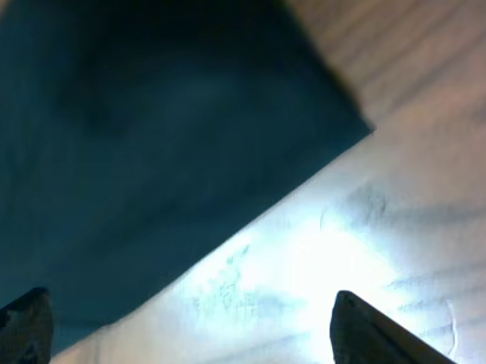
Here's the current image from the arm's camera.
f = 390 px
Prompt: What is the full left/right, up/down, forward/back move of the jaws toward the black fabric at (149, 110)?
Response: left 1.7 cm / up 3.2 cm / forward 7.7 cm

